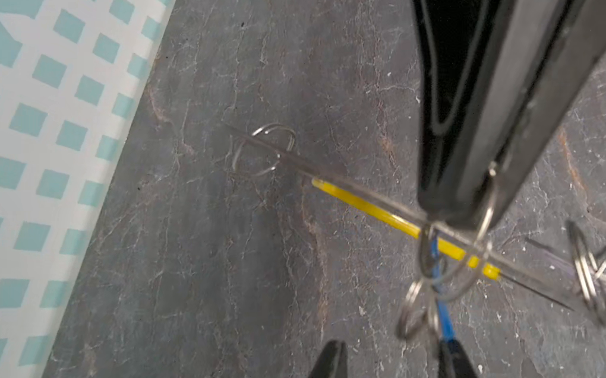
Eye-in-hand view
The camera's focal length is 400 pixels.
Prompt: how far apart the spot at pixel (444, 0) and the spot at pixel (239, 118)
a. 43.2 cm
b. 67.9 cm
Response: a

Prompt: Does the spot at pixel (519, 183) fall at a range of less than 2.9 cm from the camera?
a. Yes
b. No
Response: b

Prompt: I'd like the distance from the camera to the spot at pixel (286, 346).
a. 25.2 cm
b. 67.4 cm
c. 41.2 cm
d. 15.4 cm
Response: c

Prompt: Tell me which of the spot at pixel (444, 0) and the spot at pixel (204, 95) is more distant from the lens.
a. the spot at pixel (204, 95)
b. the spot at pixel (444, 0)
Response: a

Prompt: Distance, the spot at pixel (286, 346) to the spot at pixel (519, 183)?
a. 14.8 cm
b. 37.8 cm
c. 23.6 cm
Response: b

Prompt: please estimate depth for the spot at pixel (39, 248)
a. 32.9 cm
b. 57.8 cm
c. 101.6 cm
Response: b

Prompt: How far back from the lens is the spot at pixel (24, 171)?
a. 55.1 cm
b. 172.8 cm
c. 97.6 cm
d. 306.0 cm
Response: a

